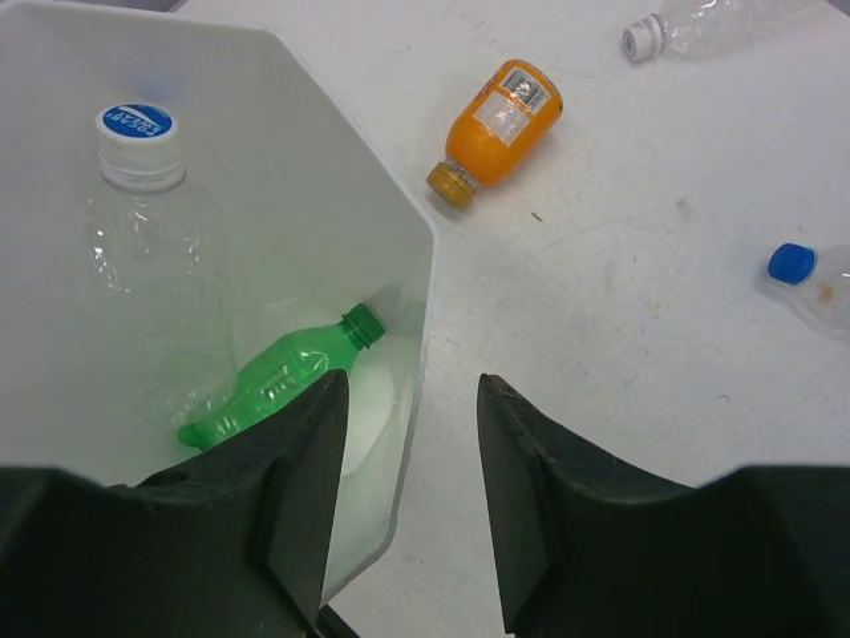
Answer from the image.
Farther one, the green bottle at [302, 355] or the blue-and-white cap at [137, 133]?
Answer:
the green bottle
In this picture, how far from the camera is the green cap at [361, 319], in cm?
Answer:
~38.2 cm
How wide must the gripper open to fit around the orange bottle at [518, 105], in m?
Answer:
~0.059 m
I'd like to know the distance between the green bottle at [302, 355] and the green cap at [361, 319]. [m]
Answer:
~0.050 m
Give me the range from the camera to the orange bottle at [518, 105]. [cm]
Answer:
~39.8 cm
